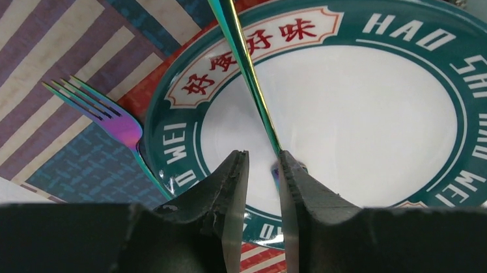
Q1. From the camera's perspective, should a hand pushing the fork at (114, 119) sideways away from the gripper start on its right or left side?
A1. right

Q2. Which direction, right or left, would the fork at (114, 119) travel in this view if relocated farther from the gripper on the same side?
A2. left

